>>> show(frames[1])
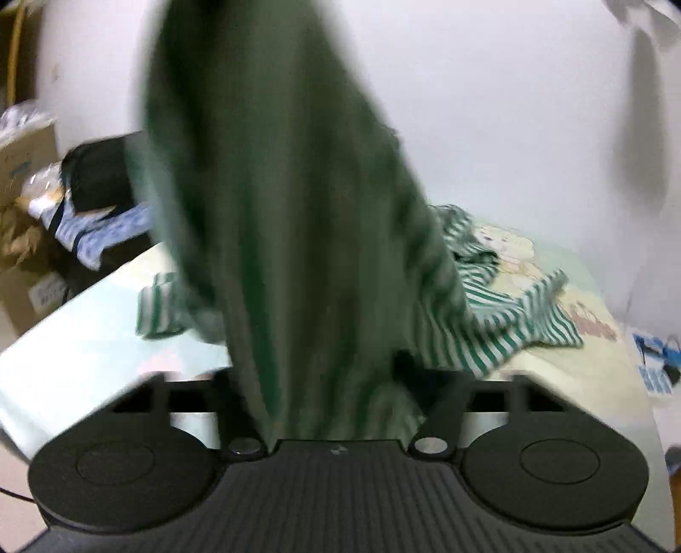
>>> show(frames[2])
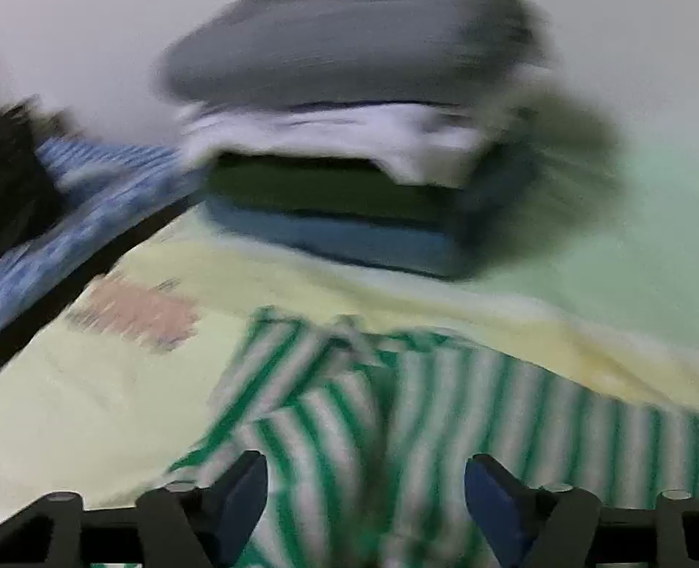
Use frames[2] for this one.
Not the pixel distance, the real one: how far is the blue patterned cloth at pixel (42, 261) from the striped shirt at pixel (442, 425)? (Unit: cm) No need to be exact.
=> 50 cm
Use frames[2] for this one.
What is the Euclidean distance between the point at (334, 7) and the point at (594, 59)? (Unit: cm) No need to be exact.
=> 24 cm
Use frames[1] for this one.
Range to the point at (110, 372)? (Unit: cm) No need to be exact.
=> 25 cm
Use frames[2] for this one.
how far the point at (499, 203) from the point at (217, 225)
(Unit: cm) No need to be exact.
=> 23 cm
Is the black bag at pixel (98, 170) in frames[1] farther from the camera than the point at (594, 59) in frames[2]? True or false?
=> true
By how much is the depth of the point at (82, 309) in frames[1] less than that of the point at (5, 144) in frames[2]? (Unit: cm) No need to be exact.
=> 19 cm
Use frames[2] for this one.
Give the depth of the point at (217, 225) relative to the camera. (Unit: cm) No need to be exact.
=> 45 cm
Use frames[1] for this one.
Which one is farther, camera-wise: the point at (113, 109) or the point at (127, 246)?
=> the point at (113, 109)
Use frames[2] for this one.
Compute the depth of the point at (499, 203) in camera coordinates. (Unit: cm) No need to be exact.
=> 36 cm
